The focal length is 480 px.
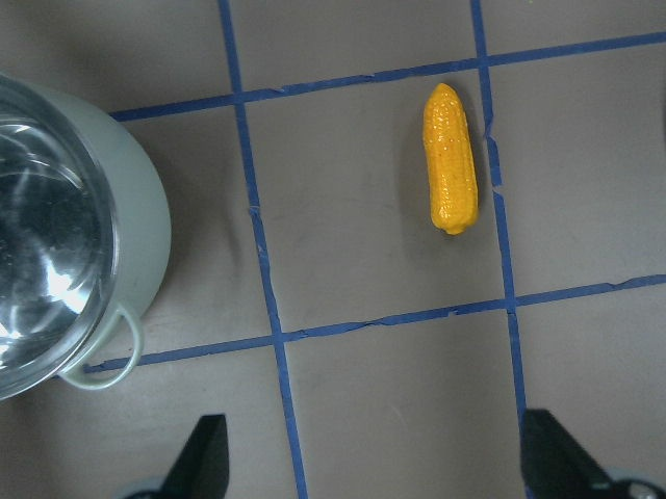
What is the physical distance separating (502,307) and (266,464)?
290mm

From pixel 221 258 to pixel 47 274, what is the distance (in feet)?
0.496

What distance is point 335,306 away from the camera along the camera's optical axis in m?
0.481

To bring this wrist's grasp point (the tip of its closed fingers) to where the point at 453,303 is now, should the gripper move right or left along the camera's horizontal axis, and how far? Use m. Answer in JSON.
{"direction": "right", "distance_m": 0.104}

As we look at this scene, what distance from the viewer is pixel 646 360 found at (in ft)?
1.631

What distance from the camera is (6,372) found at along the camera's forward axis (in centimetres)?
34.7

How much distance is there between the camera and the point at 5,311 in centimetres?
42.1

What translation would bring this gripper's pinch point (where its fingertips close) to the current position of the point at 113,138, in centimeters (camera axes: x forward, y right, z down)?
(21.3, -18.5, -14.3)

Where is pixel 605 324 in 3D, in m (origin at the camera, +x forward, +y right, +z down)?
(0.492, 0.272, 0.081)

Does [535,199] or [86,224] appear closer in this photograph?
[86,224]

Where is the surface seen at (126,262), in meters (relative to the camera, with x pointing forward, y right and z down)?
(0.352, -0.156, 0.012)

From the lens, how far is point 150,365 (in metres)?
0.482

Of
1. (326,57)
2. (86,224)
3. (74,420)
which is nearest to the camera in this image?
(86,224)

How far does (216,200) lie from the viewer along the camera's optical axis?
0.467 meters

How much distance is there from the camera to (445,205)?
439mm

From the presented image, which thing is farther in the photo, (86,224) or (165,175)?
(165,175)

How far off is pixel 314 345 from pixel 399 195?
0.564 ft

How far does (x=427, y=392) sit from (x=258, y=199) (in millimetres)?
260

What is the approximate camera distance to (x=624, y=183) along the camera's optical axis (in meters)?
0.478

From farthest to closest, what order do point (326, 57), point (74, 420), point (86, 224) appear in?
point (74, 420) > point (326, 57) > point (86, 224)

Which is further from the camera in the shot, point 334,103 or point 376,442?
point 376,442

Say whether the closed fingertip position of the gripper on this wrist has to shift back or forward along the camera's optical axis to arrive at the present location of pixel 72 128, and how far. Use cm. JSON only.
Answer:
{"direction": "forward", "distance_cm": 17.1}

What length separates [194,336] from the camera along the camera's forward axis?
1.575 feet

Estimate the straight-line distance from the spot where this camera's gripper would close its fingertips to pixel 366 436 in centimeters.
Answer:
36.3

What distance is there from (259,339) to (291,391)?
63mm

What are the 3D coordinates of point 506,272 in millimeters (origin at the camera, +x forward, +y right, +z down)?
(483, 168, 27)

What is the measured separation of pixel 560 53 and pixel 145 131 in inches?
15.97
